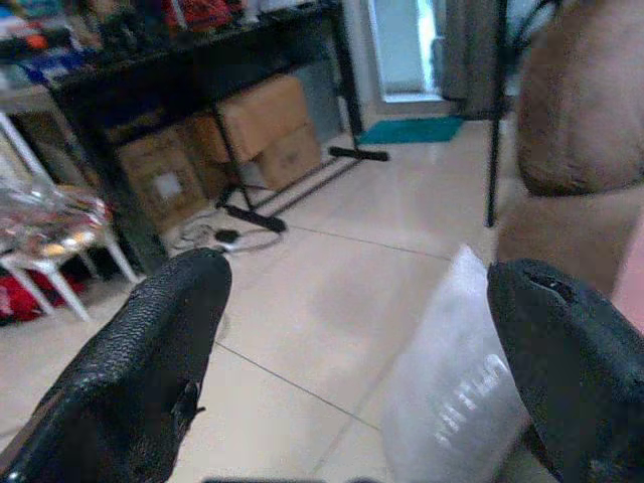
Operator: how far away is the grey pillow @ 453,392 from the camera in this shot
Tell me briefly.
Robot: Roughly 529mm from the viewpoint.
Operator: How far away does point 31,75 sit from the point where this was shot? Answer in a sentence.
Robot: That's 1372mm.
Operator: Point 565,101 is how far from the camera? Answer in a sentence.
Robot: Point 565,101 sits about 606mm away.
Operator: Along the viewing direction, how far away is point 591,335? Tell me briefly.
Robot: Around 66mm.
Operator: How much distance lies between the grey pillow @ 453,392 and point 31,75, point to point? Tell me briefly.
Robot: 1618mm or so.
